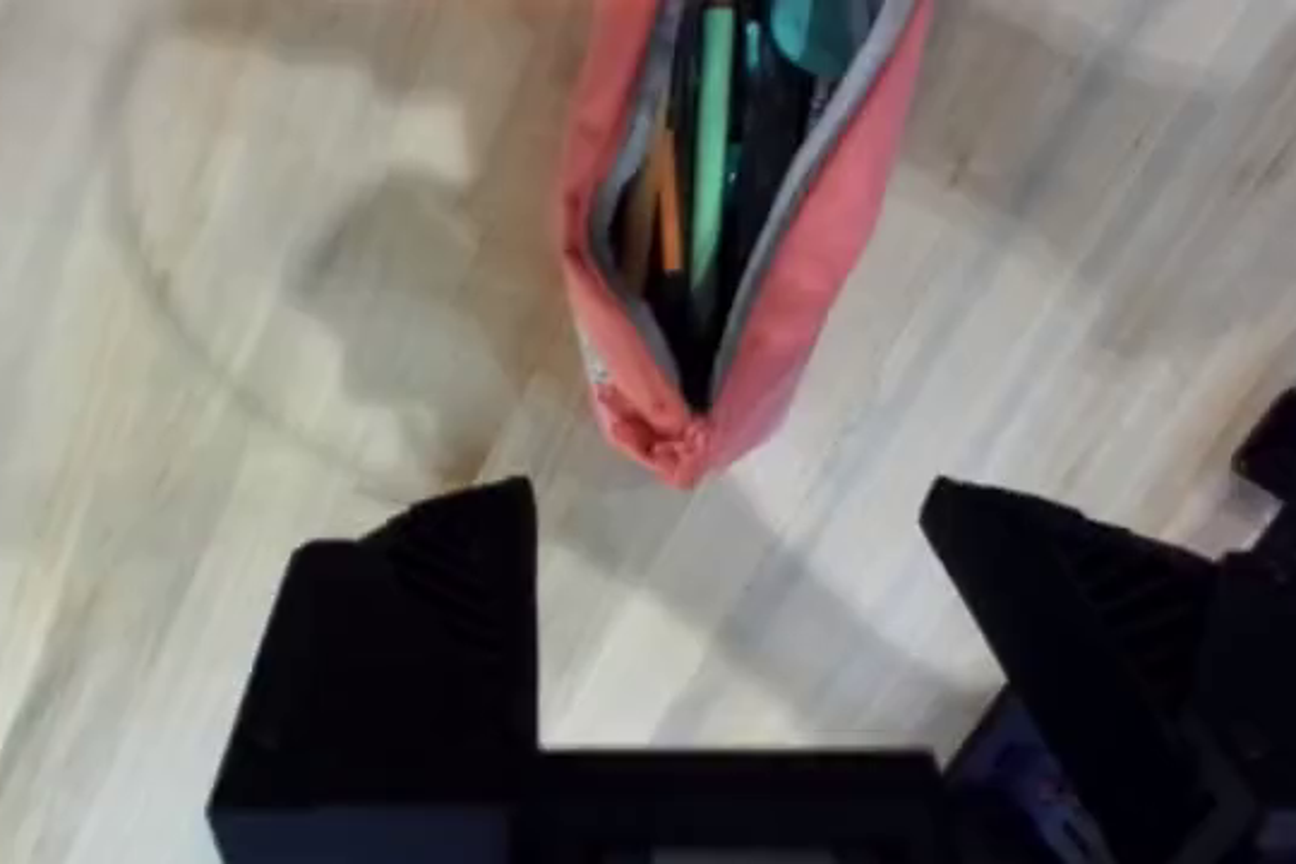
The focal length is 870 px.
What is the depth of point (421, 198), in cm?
34.3
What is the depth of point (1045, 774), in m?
0.45
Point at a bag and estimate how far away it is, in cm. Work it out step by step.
Position in the image: (783, 243)
Endpoints: (561, 187), (858, 255)
Size in pixels = √((858 − 561)² + (255 − 187)²) = 305 px
Real size ≈ 10.0 cm
Depth = focal length × real size / size in pixels = 870 × 10.0 / 305 = 28.5 cm
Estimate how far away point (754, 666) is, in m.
0.42
